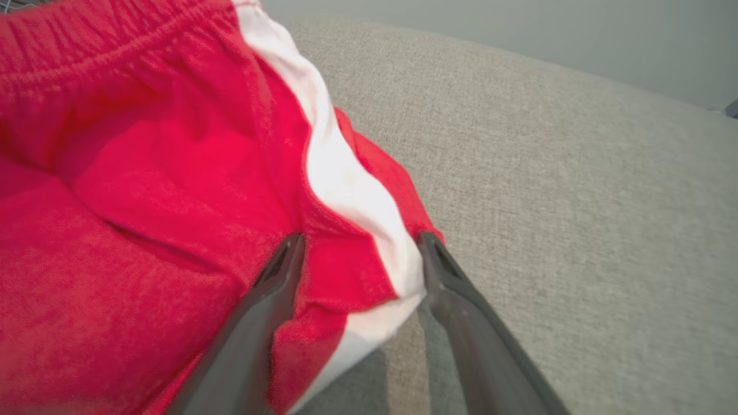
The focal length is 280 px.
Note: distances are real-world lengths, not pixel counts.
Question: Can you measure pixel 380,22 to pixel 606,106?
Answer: About 5.9 inches, straight-line.

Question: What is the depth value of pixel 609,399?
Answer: The depth is 3.8 inches.

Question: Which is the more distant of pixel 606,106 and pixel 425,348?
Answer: Pixel 606,106.

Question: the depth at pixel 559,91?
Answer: 6.6 inches, roughly.

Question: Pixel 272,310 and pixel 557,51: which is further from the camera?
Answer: Pixel 557,51, it's more distant.

